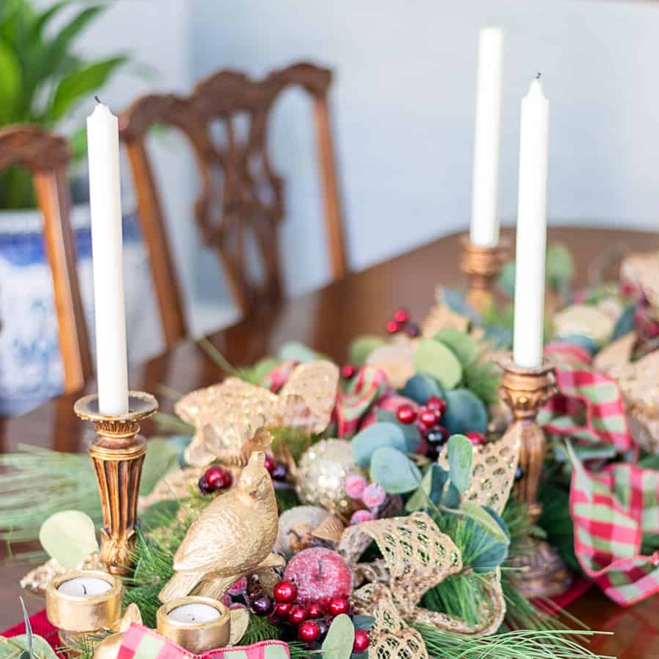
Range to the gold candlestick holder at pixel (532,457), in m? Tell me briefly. Close to 1.66 m.
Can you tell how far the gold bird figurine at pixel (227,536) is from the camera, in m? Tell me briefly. Approximately 1.46 m.
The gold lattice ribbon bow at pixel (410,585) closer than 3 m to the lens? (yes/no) Yes.
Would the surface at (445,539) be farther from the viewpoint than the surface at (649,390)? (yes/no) No.
